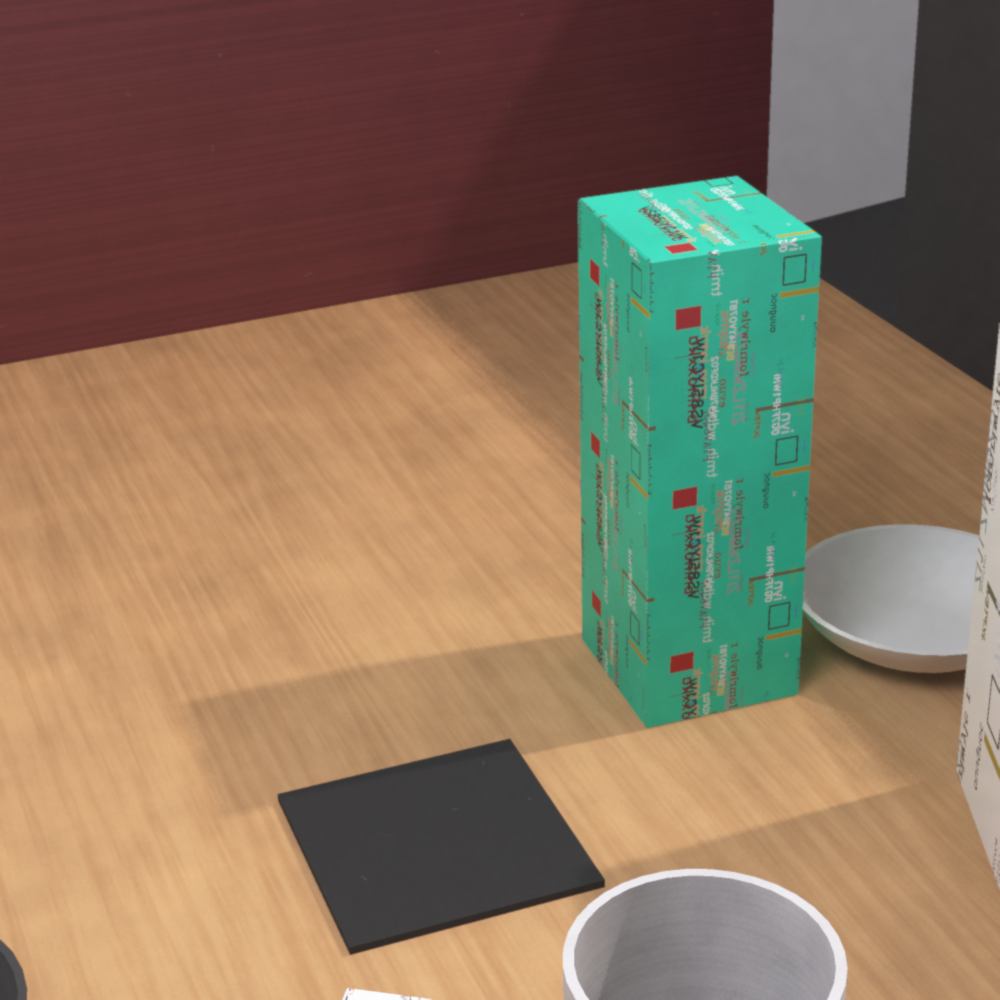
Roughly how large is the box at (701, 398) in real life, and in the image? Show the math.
Real span: about 21.6 cm
Edges: (699, 182), (704, 714)
Span in the image = sqrt((704 - 699)^2 + (714 - 182)^2) = 532 px
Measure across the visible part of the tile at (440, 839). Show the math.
Real span: about 9.8 cm
Edges: (312, 874), (557, 809)
Span in the image = sqrt((557 - 312)^2 + (874 - 809)^2) = 253 px
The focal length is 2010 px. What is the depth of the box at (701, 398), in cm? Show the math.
Depth = focal length * real span / span in the image = 2010 * 21.6 / 532 = 81.6 cm
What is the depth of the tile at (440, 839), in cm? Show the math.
Depth = focal length * real span / span in the image = 2010 * 9.8 / 253 = 77.9 cm
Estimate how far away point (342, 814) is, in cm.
77.0
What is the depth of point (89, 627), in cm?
90.3
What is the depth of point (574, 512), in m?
0.987
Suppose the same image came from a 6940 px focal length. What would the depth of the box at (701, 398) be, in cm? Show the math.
Depth = focal length * real span / span in the image = 6940 * 21.6 / 532 = 281.8 cm
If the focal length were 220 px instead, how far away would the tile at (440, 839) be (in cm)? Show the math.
Depth = focal length * real span / span in the image = 220 * 9.8 / 253 = 8.5 cm
